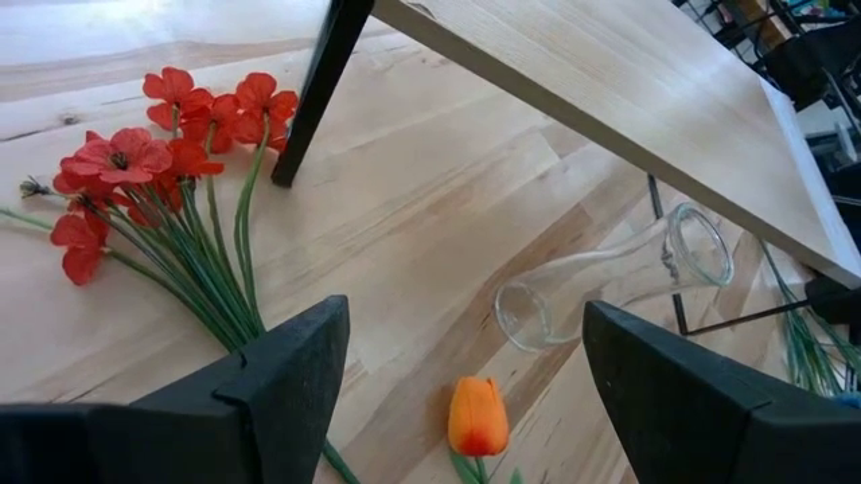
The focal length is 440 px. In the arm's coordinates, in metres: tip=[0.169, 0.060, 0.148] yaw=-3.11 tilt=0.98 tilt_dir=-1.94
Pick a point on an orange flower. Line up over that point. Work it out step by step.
Orange flower: pixel (476, 412)
Spot straight below the gripper: (300, 414)
Error right in the picture ≈ 0.093 m
Error up in the picture ≈ 0.004 m
Picture right, in the arm's axes = (cos(yaw), sin(yaw)) = (cos(-3.11), sin(-3.11)) = (-1.000, -0.032)
Picture up, in the arm's axes = (-sin(yaw), cos(yaw)) = (0.032, -1.000)
Move = error right * picture right + error up * picture up = 0.093 * (-1.000, -0.032) + 0.004 * (0.032, -1.000) = (-0.093, -0.007) m
Goal = tip + move = (0.169, 0.060) + (-0.093, -0.007) = (0.076, 0.053) m
Length of the move = sqrt((-0.093)^2 + (-0.007)^2) = 0.093 m
Already lined up (within 0.02 m)? 0.093 >= 0.02, so no
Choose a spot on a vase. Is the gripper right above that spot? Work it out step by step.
Vase: pixel (674, 260)
Spot straight below the gripper: (300, 414)
Error right in the picture ≈ 0.159 m
Error up in the picture ≈ 0.074 m
Picture right, in the arm's axes = (cos(yaw), sin(yaw)) = (cos(-3.11), sin(-3.11)) = (-1.000, -0.032)
Picture up, in the arm's axes = (-sin(yaw), cos(yaw)) = (0.032, -1.000)
Move = error right * picture right + error up * picture up = 0.159 * (-1.000, -0.032) + 0.074 * (0.032, -1.000) = (-0.157, -0.079) m
Goal = tip + move = (0.169, 0.060) + (-0.157, -0.079) = (0.012, -0.019) m
Length of the move = sqrt((-0.157)^2 + (-0.079)^2) = 0.176 m
Lined up (within 0.02 m)? 0.176 >= 0.02, so no
